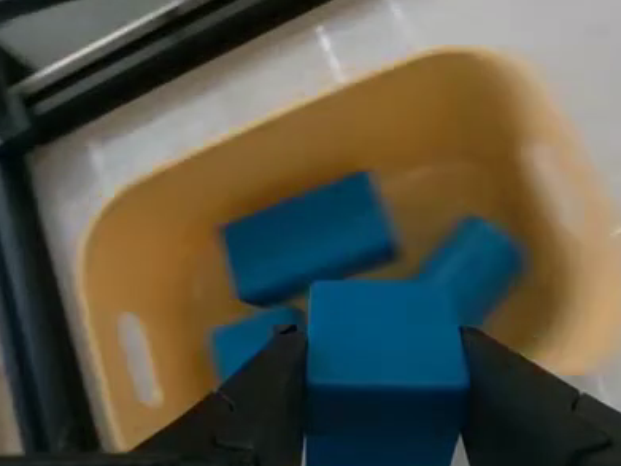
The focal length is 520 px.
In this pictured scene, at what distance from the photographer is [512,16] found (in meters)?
0.232

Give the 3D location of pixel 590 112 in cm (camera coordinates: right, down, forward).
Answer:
(11.8, -5.1, 21.3)

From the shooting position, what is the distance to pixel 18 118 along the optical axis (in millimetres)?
265

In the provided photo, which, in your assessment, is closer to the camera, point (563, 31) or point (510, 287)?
point (510, 287)

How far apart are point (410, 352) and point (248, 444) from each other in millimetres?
48

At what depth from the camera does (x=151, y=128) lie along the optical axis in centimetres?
26.6

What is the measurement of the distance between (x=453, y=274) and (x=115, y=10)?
0.754ft

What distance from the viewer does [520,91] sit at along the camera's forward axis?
162 millimetres

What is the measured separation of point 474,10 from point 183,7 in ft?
0.469

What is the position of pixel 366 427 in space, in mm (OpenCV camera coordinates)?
(11, 39, 101)

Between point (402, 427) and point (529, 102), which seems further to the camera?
point (529, 102)

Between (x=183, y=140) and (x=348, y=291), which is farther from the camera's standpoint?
(x=183, y=140)

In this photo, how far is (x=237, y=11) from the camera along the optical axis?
255 mm

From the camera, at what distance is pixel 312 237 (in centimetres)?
20.0

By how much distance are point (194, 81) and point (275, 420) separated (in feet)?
0.751

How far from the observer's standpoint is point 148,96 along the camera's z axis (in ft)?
0.889

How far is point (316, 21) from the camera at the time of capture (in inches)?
10.12
